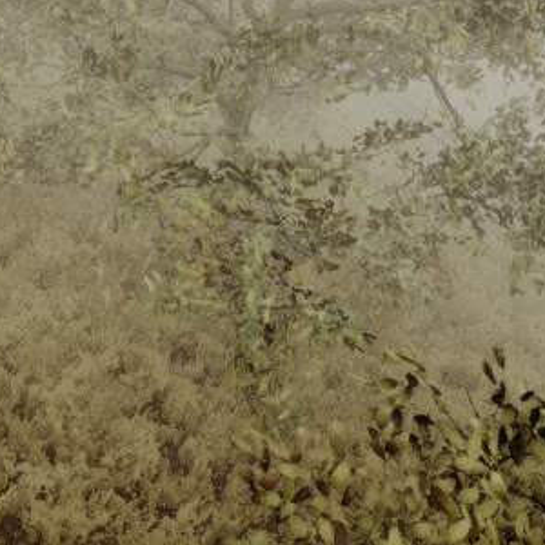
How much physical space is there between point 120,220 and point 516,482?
3.41 m

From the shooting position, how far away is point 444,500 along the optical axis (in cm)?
255

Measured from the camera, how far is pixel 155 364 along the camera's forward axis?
7234 mm

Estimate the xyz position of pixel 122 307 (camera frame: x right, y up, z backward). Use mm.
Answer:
(-1834, -363, -7910)

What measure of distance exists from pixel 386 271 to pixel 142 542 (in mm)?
4050

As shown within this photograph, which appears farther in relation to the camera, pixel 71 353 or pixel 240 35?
pixel 71 353

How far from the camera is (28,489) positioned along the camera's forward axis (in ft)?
19.2

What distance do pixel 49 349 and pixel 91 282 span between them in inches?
75.2

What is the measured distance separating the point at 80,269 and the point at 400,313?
17.1ft

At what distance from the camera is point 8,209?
909 centimetres

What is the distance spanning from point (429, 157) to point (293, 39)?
15.4 metres

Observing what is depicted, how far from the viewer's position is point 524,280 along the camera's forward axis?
13.0m

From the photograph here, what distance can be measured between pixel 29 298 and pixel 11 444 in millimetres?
2105

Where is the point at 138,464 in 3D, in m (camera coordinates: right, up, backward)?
(-1.25, -1.80, -6.42)

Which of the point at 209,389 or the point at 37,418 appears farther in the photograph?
the point at 209,389

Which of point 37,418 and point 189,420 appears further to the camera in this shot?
point 189,420

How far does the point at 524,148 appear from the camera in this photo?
6.65 meters

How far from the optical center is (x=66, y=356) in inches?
286

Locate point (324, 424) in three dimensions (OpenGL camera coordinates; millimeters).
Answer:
(702, -1803, -7633)

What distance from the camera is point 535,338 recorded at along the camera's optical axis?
420 inches

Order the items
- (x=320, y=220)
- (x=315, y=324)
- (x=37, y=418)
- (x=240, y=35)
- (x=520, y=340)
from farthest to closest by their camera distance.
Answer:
1. (x=520, y=340)
2. (x=37, y=418)
3. (x=315, y=324)
4. (x=320, y=220)
5. (x=240, y=35)

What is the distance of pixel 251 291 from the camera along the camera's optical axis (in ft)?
18.1

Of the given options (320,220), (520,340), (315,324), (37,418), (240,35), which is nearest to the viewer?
(240,35)
